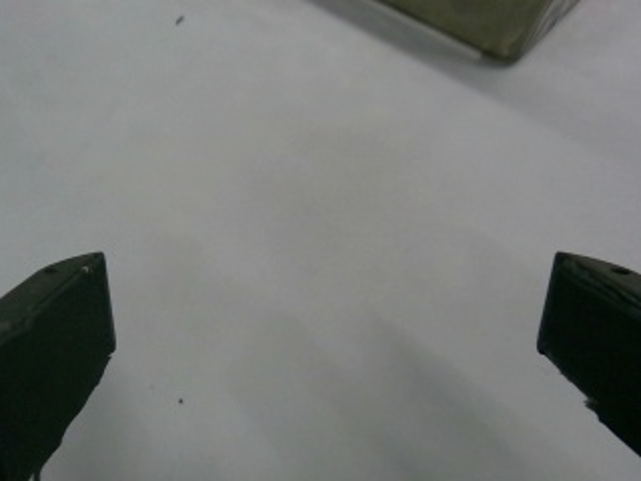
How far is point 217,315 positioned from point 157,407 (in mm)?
31

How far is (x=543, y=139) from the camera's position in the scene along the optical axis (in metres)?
0.179

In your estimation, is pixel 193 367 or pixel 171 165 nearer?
pixel 193 367

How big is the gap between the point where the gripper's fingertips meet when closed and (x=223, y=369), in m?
0.043

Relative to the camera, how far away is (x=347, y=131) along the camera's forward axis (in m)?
0.175

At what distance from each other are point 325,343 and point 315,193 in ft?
0.182

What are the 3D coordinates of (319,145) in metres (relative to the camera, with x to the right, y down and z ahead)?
(-0.001, -0.037, 0.170)

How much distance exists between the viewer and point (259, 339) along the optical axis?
13.1 cm

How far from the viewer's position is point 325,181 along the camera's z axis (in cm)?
16.2

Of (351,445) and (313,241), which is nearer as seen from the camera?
(351,445)

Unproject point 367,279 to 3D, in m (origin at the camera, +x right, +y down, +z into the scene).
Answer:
(0.015, 0.013, 0.144)

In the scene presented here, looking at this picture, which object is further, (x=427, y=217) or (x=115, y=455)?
(x=427, y=217)

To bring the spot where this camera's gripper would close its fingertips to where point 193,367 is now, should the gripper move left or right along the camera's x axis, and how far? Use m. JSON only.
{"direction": "left", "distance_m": 0.037}

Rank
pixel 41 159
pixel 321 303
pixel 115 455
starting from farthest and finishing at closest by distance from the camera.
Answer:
1. pixel 41 159
2. pixel 321 303
3. pixel 115 455

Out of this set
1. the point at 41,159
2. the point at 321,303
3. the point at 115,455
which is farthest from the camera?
the point at 41,159

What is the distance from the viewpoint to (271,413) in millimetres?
121

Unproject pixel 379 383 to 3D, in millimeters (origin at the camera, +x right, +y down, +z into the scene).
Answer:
(17, 41, 127)

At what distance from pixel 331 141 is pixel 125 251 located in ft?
0.286

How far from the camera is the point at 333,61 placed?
0.639 ft

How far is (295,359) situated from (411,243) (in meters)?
0.056

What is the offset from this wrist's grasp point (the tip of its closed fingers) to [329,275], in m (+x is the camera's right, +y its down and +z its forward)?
(0.003, 0.003, 0.031)

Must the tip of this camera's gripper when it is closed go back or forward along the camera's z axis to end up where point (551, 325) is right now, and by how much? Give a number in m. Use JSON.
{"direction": "back", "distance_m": 0.027}

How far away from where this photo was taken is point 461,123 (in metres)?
0.180

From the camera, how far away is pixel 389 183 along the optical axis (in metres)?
0.163

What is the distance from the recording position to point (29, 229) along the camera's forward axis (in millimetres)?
144

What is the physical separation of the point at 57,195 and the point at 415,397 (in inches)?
5.52
